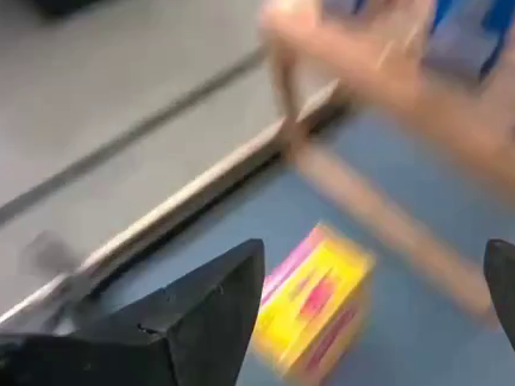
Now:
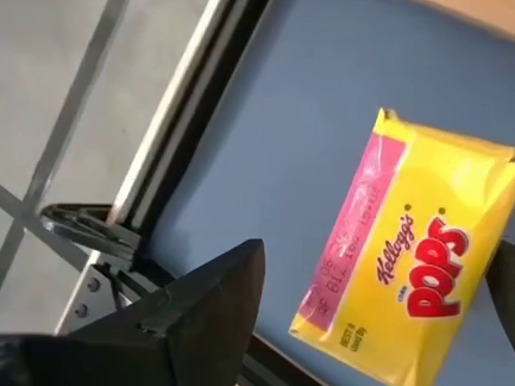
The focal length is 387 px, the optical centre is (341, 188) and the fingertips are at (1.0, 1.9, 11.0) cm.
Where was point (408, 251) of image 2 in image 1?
[309, 286]
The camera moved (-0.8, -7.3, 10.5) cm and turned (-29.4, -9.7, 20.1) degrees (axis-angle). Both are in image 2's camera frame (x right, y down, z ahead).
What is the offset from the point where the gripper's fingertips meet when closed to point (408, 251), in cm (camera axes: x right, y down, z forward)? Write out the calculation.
Same point in image 1: (309, 286)
Lens distortion: small
Corrected for the turn = (309, 286) rotated by (29.4, 9.7, -20.1) degrees = (375, 80)
Disparity in y = 80 - 251 = -171 px
Pixels from centre = 80 - 188 = -108 px
Depth = (focal length × move down - pixels from centre × move ahead) / disparity = (387 × (-7.3) - (-108) × 10.5) / (-171) = (-2825.1 - (-1134)) / (-171) = -1691.1 / (-171) = 9.9 cm
Right of the camera = (x - centre x) × depth / focal length = (408 - 341) × 9.9 / 387 = 1.7 cm
Down from the camera = (y - centre y) × depth / focal length = (251 - 188) × 9.9 / 387 = 1.6 cm
From the fingertips = (right, down, depth) - fingertips = (1.7, 1.6, 9.9) - (1.0, 1.9, 11.0) = (0.7, -0.3, -1.1) cm
Between the fingers? yes
